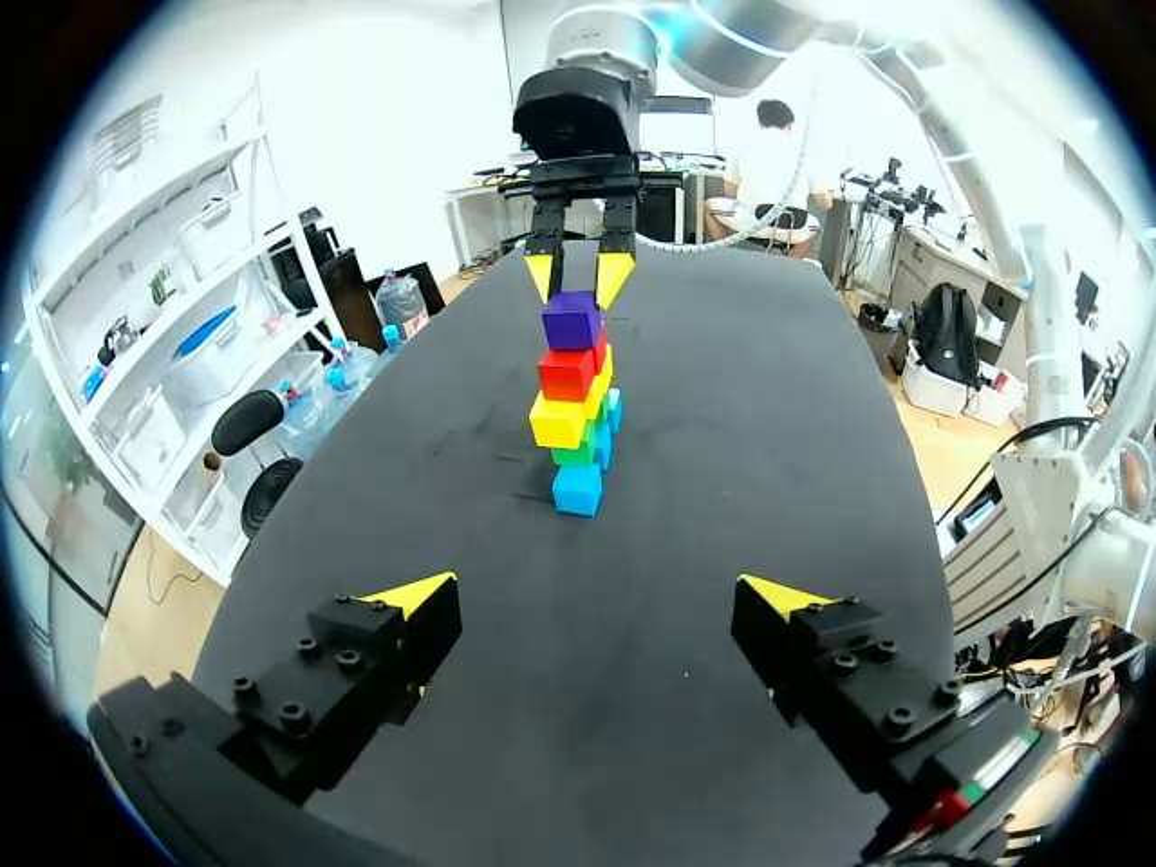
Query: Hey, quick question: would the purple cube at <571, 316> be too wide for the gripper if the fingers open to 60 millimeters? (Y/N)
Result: N
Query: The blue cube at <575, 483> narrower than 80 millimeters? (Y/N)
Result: Y
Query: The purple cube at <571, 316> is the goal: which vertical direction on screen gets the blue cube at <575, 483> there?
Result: up
